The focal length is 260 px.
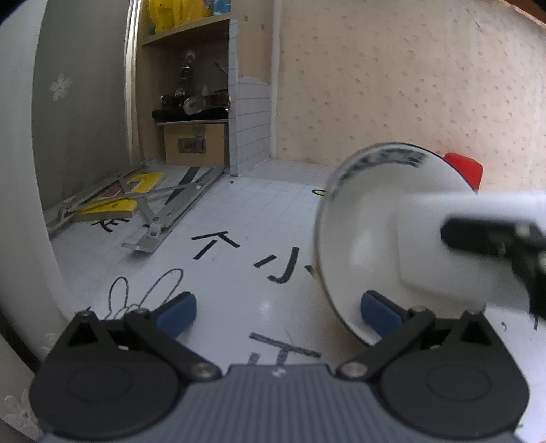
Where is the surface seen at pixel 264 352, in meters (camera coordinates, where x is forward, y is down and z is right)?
(0.126, 0.064, -0.007)

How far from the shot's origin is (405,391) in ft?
0.150

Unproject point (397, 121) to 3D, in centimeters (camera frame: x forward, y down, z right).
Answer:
(37.2, -19.6, 20.8)

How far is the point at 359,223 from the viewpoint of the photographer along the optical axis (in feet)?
0.434

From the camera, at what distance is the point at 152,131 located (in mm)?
422

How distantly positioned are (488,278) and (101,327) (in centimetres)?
16.6

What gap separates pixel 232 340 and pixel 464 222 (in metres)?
0.134

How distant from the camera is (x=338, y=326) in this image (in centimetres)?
14.3

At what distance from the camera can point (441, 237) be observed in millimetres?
105

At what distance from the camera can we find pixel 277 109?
43.6cm

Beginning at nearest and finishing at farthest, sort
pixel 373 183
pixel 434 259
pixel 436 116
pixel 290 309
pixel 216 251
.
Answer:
pixel 434 259, pixel 373 183, pixel 290 309, pixel 216 251, pixel 436 116

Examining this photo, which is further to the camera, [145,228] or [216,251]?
[145,228]

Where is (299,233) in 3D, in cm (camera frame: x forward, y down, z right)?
(23.8, -0.1, 2.1)

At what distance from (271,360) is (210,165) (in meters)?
0.371

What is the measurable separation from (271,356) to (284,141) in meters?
0.421

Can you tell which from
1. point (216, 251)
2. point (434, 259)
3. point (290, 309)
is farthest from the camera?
point (216, 251)

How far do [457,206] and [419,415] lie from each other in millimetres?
97

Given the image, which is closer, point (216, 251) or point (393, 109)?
point (216, 251)

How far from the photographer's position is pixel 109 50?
26.2 centimetres

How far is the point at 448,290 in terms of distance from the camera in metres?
0.112

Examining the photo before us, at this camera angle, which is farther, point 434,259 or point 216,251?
point 216,251

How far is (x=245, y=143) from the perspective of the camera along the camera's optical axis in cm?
37.7

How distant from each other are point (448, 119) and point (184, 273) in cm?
45.9
